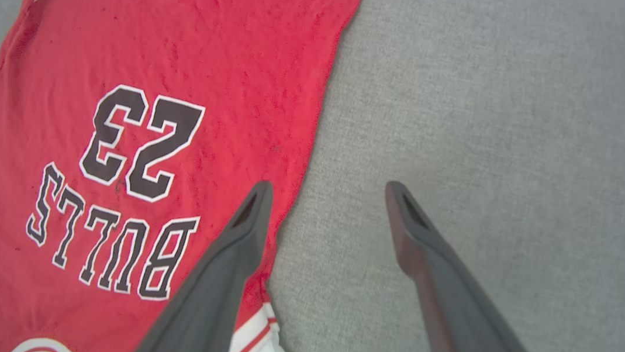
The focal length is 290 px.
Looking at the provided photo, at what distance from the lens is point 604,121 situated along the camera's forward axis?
18.8cm

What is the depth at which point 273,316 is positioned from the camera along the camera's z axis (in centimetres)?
19.7

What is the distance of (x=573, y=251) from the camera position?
180mm

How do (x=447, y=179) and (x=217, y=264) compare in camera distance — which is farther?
(x=447, y=179)

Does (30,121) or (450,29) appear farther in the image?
(30,121)

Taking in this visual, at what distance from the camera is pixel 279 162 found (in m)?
0.212

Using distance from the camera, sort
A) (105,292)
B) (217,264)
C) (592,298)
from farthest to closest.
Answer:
1. (105,292)
2. (592,298)
3. (217,264)

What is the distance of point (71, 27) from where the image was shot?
266 millimetres

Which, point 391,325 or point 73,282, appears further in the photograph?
point 73,282

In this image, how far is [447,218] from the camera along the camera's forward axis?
7.56 inches

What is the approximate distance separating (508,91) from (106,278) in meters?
0.336

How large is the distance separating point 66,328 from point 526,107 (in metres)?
0.399

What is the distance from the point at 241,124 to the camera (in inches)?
8.73

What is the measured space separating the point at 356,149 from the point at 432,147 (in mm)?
53

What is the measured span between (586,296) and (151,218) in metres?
0.313

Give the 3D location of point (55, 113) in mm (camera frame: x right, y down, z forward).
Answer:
(-228, -55, 253)

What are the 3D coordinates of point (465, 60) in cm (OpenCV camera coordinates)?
(11.5, -8.7, 20.7)

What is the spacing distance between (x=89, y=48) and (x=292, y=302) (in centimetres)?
28.4

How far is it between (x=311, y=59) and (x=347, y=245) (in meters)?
0.144

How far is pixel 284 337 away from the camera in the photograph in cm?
20.1

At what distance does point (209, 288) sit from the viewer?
0.068 meters

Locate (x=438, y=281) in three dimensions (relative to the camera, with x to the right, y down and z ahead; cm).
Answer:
(3.2, 2.6, 7.0)

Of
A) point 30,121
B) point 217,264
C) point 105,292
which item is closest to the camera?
point 217,264
